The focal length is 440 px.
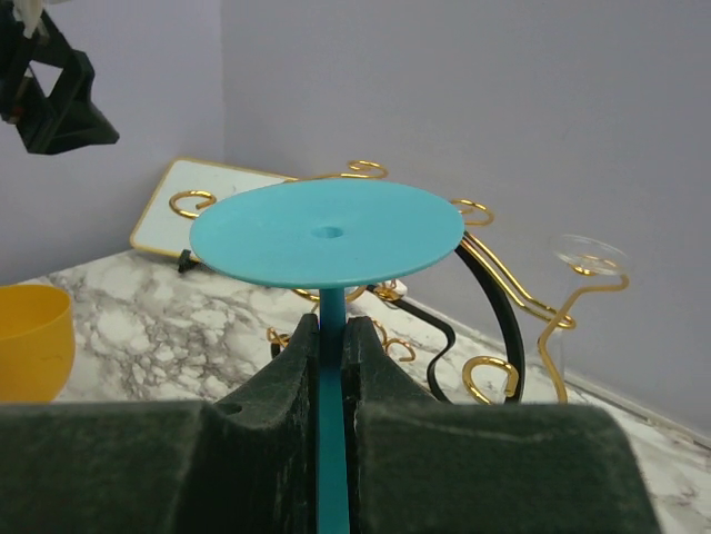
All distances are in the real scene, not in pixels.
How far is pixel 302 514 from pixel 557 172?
60.1 cm

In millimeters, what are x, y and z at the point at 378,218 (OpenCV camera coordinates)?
(6, -15, 129)

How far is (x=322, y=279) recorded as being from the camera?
9.9cm

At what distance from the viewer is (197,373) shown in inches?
21.51

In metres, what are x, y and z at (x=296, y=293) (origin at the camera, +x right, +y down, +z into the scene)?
(-0.104, 0.041, 0.741)

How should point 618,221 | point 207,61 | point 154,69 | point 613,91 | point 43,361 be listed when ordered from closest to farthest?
point 43,361 < point 613,91 < point 618,221 < point 154,69 < point 207,61

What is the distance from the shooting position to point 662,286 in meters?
0.560

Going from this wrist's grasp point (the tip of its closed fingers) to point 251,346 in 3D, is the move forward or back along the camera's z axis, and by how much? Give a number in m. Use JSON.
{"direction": "forward", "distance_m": 0.457}

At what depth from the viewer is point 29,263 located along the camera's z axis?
2.298ft

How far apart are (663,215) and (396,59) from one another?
42.9 centimetres

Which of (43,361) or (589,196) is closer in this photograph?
(43,361)

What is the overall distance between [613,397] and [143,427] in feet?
2.380

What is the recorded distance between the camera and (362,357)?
0.103 metres

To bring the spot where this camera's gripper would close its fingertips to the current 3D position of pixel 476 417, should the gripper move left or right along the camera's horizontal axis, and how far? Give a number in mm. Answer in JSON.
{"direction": "right", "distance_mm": 16}

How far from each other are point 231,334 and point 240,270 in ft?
1.802

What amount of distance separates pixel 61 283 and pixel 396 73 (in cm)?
61.3

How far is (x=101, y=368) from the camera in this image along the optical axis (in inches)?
20.84

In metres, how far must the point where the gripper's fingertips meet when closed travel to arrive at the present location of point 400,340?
0.524

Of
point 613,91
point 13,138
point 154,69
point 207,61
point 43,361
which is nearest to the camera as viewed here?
point 43,361

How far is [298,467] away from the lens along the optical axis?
0.083 metres

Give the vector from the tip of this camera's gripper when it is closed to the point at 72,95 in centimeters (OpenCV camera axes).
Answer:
(-21.5, -15.3, 18.7)

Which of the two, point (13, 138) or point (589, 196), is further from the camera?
point (13, 138)

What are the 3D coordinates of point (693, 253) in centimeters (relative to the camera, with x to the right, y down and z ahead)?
(41.2, -2.0, 53.0)

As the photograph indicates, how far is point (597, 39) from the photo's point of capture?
515 millimetres

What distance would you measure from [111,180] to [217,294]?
0.952 feet

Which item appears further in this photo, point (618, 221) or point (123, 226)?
point (123, 226)

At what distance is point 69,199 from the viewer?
2.353 ft
